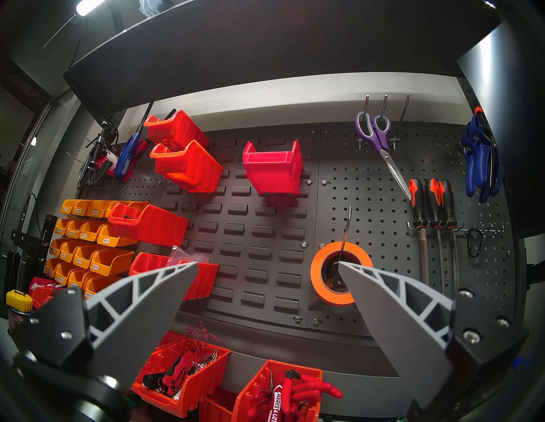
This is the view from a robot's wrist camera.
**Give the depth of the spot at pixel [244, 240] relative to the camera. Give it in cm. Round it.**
49

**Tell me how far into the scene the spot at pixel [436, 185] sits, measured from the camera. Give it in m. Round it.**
0.39

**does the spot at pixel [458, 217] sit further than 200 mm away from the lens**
yep

